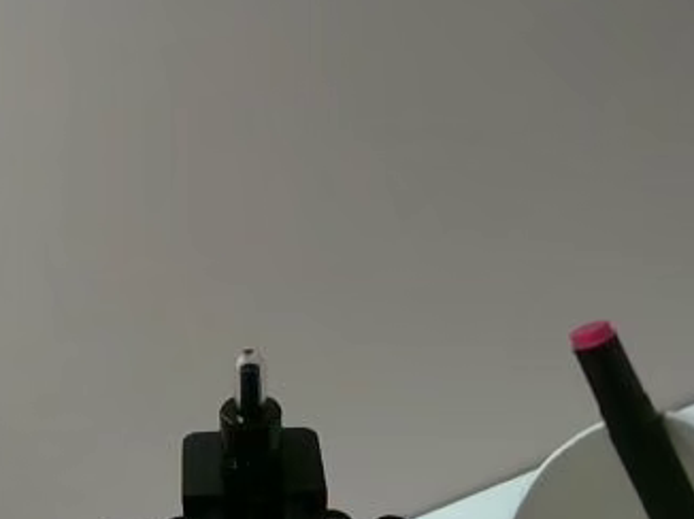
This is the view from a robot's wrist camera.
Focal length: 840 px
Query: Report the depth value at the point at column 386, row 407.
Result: approximately 51.1 cm
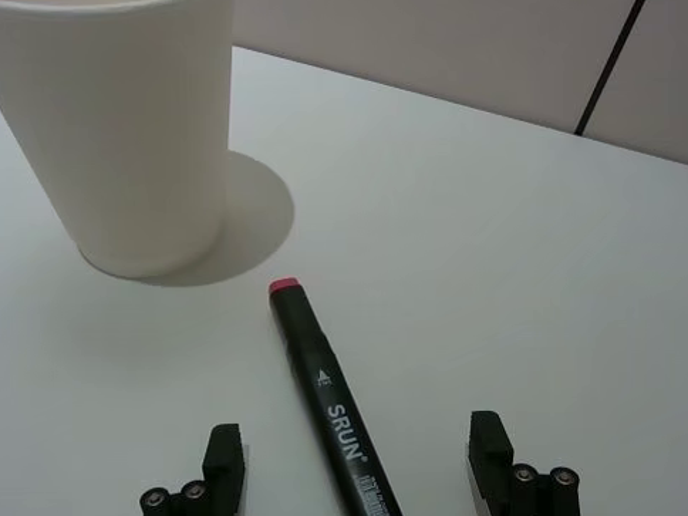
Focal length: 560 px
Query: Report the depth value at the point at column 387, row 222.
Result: approximately 26.7 cm
